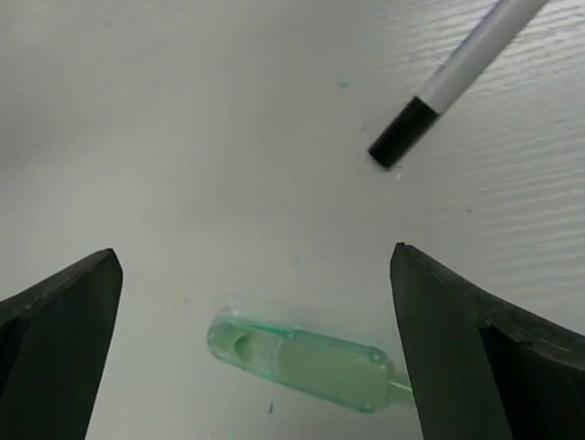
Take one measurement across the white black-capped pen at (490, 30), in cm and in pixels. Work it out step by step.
Physical span ≈ 1.3 cm
Edges: (481, 22), (507, 44)
Span in pixels = sqrt((507 - 481)^2 + (44 - 22)^2) = 34 px
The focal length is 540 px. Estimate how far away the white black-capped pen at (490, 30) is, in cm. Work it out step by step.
Distance from the camera = focal length * physical span / span in pixels = 540 * 1.3 / 34 = 20.6 cm
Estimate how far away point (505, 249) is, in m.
0.208
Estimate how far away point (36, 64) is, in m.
0.316
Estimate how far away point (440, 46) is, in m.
0.220
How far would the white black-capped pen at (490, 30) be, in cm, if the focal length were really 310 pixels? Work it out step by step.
Distance from the camera = focal length * physical span / span in pixels = 310 * 1.3 / 34 = 11.9 cm
